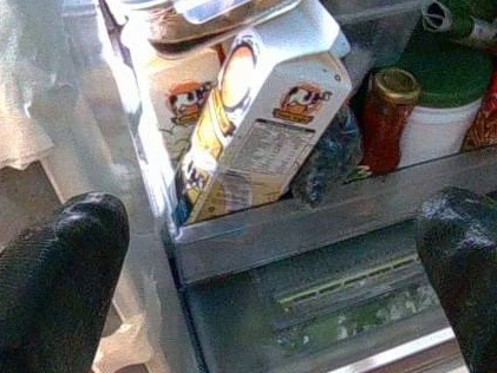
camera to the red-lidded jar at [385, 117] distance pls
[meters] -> 0.396 meters from the camera.
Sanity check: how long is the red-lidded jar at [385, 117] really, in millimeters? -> It measures roughly 97 millimeters.
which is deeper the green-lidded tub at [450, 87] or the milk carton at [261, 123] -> The green-lidded tub is the farther one.
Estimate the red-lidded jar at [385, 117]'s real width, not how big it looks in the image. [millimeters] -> I'd estimate 36 millimeters.
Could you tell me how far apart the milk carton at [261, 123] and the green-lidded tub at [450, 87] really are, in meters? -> Around 0.180 meters, point to point.
